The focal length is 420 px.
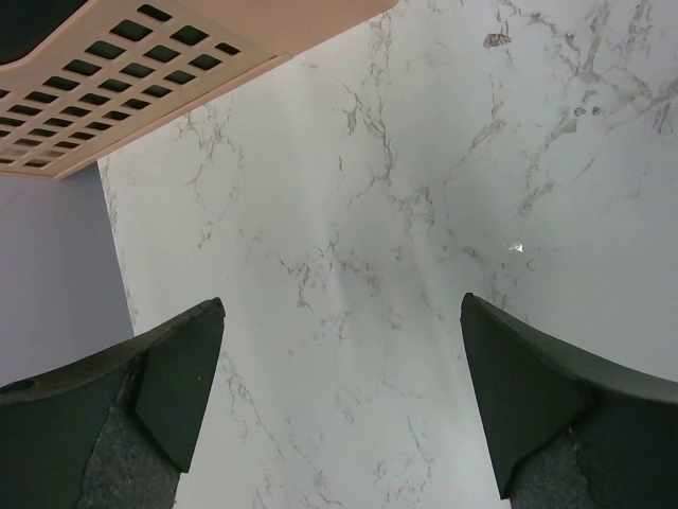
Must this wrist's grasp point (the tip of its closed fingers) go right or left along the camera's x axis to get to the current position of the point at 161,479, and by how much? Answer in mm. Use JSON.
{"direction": "left", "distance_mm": 42}

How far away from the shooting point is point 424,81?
18.7 cm

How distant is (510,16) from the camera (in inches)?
6.59

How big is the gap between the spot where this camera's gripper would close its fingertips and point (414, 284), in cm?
5.8

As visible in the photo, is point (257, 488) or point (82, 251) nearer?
point (257, 488)

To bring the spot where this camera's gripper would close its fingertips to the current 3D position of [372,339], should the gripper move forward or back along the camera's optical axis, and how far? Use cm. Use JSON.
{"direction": "forward", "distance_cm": 6.0}

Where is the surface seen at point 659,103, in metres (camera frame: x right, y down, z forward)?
(0.111, -0.054, 0.145)

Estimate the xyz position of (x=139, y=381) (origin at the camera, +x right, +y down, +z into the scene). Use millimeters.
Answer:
(-44, 27, 89)

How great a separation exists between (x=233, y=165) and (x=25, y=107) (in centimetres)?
11.8

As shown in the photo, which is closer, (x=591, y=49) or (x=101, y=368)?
(x=101, y=368)

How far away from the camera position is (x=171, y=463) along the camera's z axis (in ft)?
0.342

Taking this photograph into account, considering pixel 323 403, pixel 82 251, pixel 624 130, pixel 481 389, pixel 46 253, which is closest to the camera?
pixel 481 389

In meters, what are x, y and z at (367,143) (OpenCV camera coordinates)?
(0.011, -0.055, 0.203)

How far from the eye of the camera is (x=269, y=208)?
23.7cm

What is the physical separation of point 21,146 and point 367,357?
0.274 meters

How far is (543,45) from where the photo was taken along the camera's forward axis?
162 millimetres

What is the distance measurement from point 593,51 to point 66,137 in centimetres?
30.7

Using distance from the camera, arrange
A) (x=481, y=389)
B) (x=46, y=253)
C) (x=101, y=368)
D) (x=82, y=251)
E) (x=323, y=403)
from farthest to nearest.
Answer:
(x=82, y=251) > (x=46, y=253) > (x=323, y=403) > (x=481, y=389) > (x=101, y=368)

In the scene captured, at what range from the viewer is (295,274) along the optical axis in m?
0.231

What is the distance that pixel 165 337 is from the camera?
104mm

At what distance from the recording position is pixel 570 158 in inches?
6.30

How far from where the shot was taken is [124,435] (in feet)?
0.271

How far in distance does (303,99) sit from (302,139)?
21 millimetres

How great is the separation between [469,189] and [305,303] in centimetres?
10.5

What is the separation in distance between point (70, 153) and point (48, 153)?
14 mm

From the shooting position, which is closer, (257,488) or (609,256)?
(609,256)

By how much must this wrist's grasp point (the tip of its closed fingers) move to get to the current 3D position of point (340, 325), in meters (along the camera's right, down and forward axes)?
(-0.001, 0.017, 0.068)
